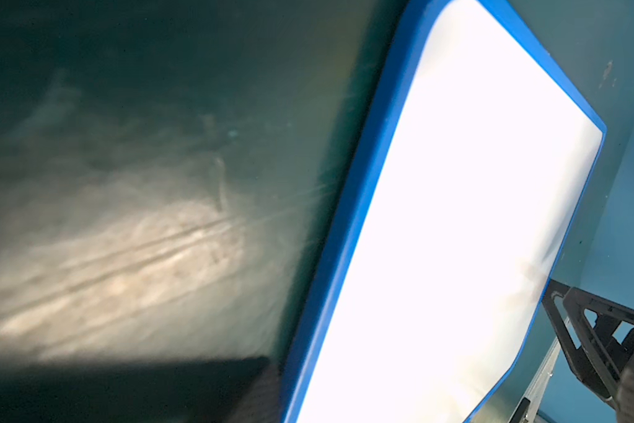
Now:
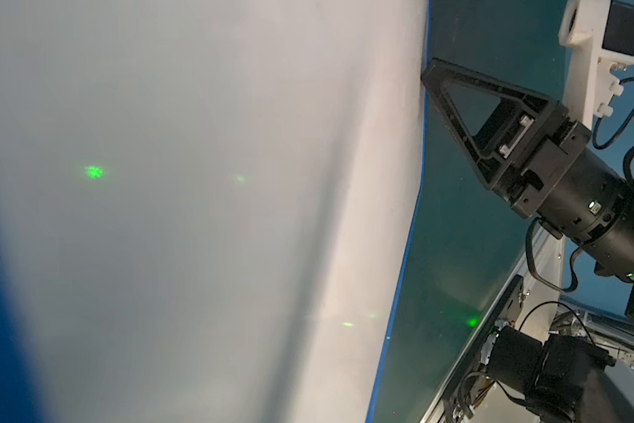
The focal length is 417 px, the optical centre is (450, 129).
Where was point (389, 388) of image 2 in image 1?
out of view
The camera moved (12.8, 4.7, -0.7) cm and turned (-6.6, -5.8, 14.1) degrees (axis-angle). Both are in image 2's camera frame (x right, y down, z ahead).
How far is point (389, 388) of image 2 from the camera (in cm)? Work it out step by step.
Same point in image 1: out of view, so can't triangulate
Depth ≈ 36.0 cm
